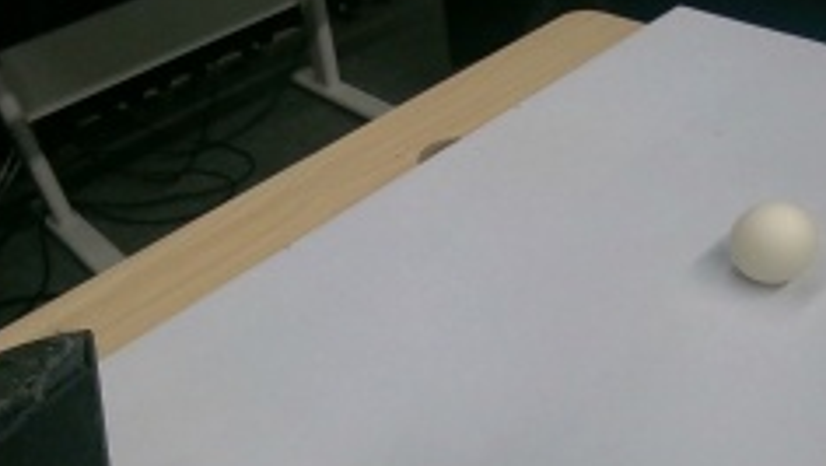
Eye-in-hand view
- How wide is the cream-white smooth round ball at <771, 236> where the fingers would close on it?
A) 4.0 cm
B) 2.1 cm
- A
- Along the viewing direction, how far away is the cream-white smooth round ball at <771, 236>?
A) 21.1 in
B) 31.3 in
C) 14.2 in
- C
